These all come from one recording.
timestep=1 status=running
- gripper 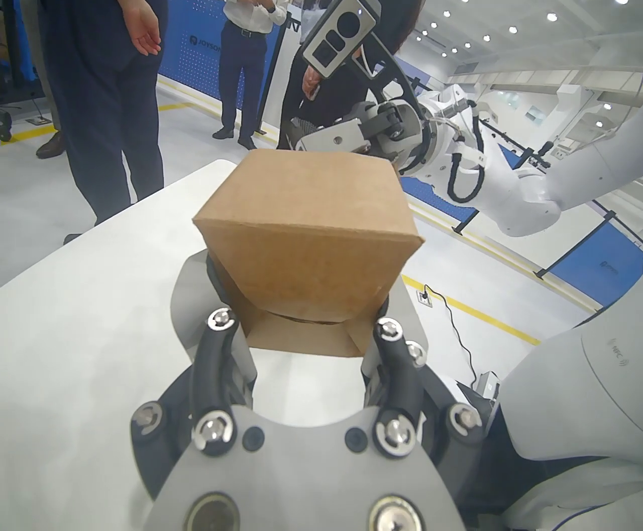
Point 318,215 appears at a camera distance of 7.4 cm.
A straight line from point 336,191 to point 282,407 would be 29.2 cm long.
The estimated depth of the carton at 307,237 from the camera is 7.2 cm.
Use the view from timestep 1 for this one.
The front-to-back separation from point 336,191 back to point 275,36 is 219.4 cm.
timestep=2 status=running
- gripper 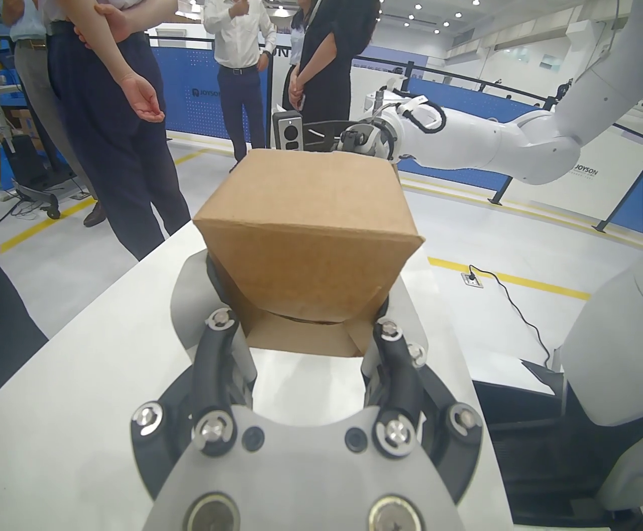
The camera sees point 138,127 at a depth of 75.3 cm.
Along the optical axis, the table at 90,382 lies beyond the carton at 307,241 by 19.1 cm.
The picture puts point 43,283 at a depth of 111.6 cm.
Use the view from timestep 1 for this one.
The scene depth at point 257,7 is 148.4 cm.
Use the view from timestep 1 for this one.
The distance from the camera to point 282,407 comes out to 29.5 cm.
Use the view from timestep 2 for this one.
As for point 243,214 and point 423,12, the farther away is point 423,12.
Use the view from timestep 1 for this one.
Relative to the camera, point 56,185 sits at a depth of 113.8 cm.
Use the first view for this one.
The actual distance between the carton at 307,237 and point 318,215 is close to 0.8 cm.
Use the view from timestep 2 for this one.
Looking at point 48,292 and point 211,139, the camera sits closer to point 48,292.
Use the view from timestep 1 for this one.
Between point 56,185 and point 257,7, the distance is 166.2 cm.
